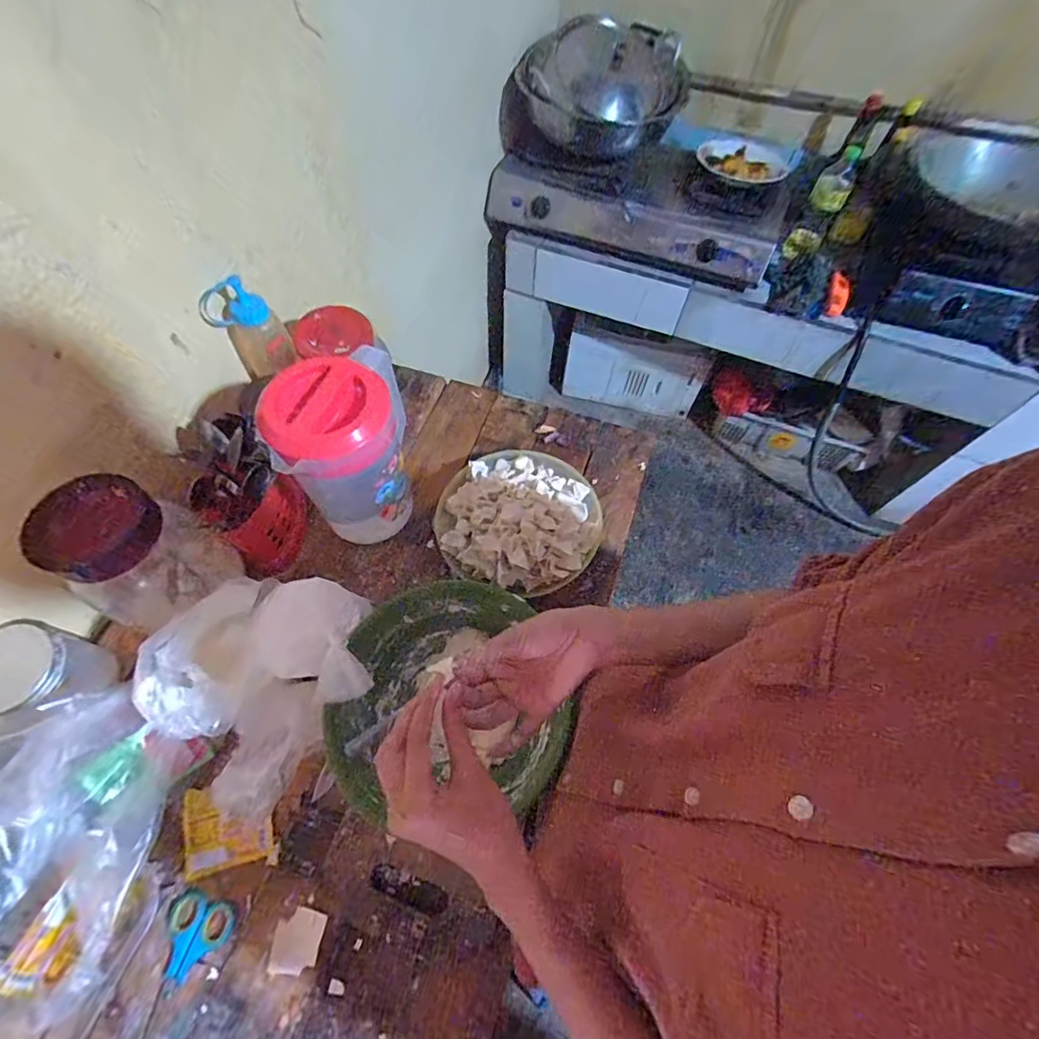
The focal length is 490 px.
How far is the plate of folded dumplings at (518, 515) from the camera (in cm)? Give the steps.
Opposite edges: (432, 524), (604, 524)
Actual size ≈ 22.9 cm
Size in the image = 604 - 432 = 172 px
Distance from the camera = focal length · actual size / size in the image = 490 · 22.9 / 172 = 65.2 cm
